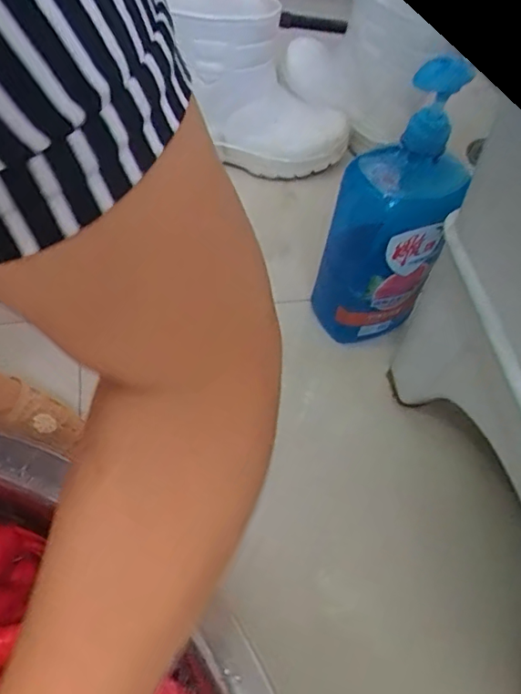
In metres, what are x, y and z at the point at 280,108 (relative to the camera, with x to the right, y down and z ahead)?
(0.027, -0.313, 0.728)

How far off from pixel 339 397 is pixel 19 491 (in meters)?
0.348

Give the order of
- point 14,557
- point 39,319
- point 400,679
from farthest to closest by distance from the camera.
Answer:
point 400,679 > point 14,557 > point 39,319

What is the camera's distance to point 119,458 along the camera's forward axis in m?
0.191

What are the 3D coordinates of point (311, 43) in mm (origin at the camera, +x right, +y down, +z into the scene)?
(82, -485, 884)

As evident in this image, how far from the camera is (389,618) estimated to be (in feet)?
1.704

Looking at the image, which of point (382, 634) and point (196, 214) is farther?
point (382, 634)

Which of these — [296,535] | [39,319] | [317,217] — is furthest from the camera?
[317,217]

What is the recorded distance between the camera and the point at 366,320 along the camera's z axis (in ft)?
1.962

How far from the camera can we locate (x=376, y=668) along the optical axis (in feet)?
1.628

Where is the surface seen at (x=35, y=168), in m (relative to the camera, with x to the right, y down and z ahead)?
(-0.052, -0.041, 0.127)

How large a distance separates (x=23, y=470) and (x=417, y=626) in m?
0.378

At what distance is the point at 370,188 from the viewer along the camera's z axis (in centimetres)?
50.5

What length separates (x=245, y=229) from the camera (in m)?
0.215

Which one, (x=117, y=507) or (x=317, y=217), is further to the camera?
(x=317, y=217)

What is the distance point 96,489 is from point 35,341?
41.4 cm

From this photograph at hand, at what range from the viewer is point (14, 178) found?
126mm

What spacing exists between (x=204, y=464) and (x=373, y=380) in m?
0.440

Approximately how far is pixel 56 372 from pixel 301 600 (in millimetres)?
336

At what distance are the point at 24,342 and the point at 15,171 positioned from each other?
484 millimetres

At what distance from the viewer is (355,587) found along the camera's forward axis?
538mm

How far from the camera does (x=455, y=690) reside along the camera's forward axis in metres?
0.470

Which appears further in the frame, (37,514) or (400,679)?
(400,679)
